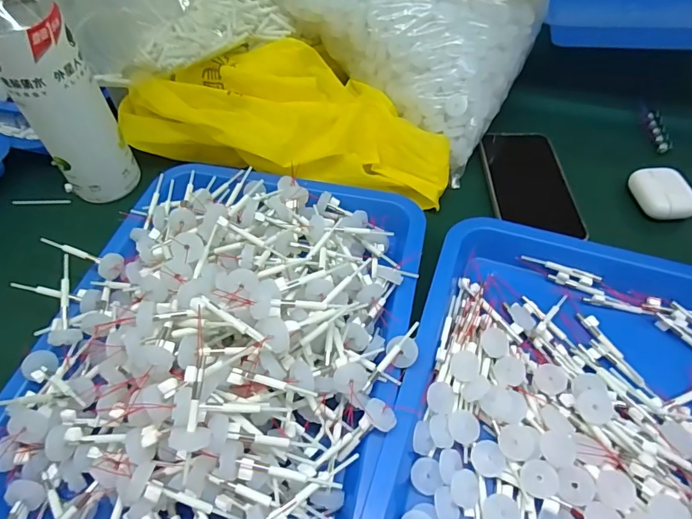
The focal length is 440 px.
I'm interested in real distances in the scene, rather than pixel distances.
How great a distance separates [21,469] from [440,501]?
265 millimetres

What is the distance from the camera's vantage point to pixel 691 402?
312 millimetres

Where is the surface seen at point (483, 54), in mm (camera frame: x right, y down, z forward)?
(134, -201, 437)

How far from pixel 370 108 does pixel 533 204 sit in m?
0.299

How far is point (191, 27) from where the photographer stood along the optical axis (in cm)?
44.5

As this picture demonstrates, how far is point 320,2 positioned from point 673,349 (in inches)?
16.80

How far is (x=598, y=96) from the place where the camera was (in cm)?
54.9

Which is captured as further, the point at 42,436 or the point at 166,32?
the point at 166,32

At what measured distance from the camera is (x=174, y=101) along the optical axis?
1.407 feet

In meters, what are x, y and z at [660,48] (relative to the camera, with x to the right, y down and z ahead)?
(0.341, -0.229, 0.488)

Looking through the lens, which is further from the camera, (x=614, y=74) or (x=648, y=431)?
(x=614, y=74)

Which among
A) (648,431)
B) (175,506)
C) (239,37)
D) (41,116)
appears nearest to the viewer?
(175,506)

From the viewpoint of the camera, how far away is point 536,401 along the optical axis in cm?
30.5

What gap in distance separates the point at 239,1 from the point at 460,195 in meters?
0.301

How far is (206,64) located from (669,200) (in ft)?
1.502

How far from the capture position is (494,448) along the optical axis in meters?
0.286

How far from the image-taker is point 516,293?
0.370 m

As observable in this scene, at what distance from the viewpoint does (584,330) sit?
1.146ft

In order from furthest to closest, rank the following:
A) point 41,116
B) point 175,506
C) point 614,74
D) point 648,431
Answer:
point 614,74 > point 41,116 > point 648,431 > point 175,506

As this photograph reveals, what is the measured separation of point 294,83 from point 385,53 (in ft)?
0.309

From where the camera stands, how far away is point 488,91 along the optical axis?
44.5 centimetres

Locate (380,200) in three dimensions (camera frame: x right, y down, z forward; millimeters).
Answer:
(32, -55, 411)

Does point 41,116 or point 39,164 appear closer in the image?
point 41,116
